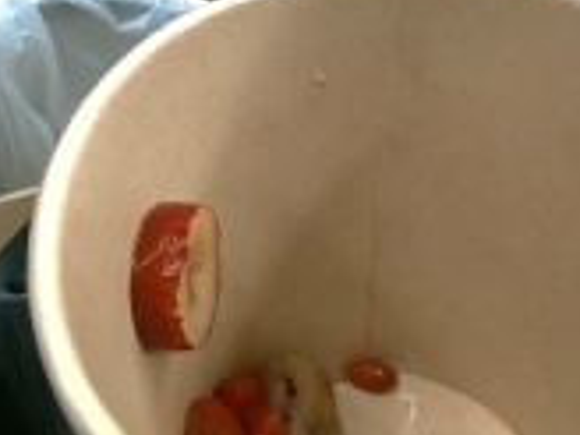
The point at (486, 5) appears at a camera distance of 96 mm.
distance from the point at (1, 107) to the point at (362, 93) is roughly 136 mm
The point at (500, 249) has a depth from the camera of 125 mm.
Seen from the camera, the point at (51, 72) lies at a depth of 229 mm.
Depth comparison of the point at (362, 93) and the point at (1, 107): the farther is the point at (1, 107).
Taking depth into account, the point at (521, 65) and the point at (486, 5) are 10 mm apart.
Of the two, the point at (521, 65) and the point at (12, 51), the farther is the point at (12, 51).
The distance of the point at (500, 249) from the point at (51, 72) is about 156 mm.
